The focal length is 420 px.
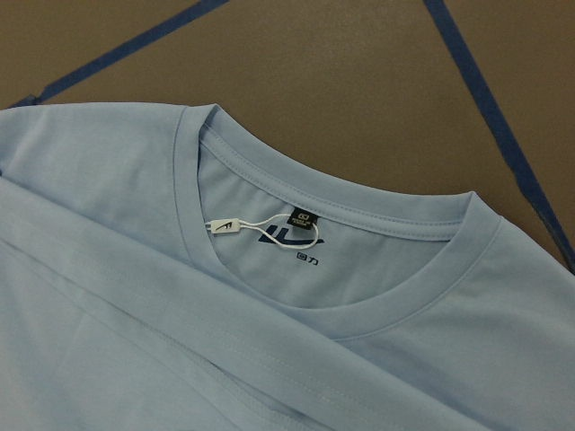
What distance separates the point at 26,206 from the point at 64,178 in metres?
0.034

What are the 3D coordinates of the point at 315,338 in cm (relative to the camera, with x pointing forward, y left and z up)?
(23.7, -1.5, -7.1)

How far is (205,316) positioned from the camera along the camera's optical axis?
25.1 centimetres

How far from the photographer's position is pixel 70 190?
280mm

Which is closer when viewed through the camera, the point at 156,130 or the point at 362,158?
the point at 362,158

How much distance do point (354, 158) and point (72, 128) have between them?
19.2 centimetres

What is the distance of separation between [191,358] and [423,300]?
14.0 cm

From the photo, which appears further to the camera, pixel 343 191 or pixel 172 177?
pixel 172 177

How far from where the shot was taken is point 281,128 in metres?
0.255

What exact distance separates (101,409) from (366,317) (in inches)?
6.87

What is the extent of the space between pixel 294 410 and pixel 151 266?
122 mm

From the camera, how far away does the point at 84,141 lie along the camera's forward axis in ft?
0.920

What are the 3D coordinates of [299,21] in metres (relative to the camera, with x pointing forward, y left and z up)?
(0.260, -0.007, 0.121)

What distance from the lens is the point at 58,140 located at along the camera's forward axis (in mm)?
285

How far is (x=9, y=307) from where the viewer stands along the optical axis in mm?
280

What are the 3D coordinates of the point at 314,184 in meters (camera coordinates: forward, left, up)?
(0.247, -0.015, 0.018)

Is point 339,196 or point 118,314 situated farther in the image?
point 118,314

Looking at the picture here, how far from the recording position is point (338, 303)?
0.238 m

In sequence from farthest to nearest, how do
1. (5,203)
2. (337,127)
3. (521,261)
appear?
(5,203), (337,127), (521,261)

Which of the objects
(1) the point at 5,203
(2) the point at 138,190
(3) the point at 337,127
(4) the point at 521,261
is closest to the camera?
(4) the point at 521,261

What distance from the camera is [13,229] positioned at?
286mm

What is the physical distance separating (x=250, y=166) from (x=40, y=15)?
19.7cm

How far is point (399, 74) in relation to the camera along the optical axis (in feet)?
0.801
